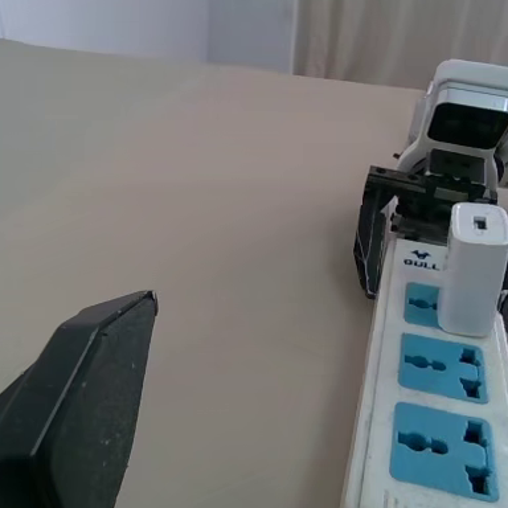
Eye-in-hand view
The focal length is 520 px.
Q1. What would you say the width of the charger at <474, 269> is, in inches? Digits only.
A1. 0.9

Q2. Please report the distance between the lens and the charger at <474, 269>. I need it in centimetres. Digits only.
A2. 20.7

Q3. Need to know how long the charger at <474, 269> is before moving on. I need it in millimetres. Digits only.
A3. 57

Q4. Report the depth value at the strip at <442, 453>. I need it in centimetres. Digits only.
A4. 17.6

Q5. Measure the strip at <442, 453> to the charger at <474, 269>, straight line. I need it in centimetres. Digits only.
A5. 7.4

